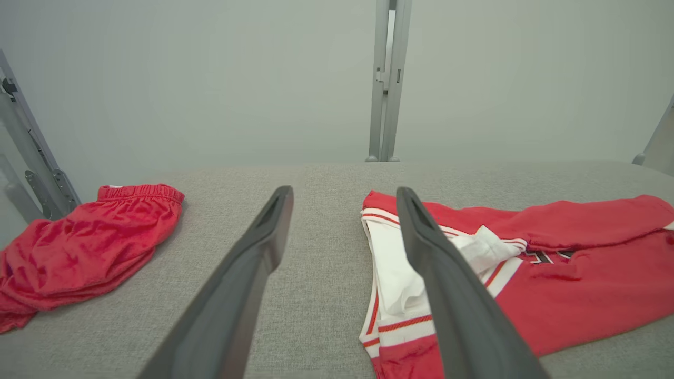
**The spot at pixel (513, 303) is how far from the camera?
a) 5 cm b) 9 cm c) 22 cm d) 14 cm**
c

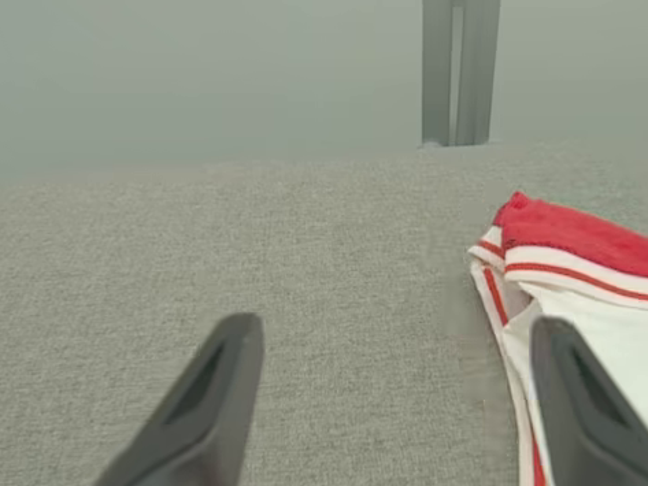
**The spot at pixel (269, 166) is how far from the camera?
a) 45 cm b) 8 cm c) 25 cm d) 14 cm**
a

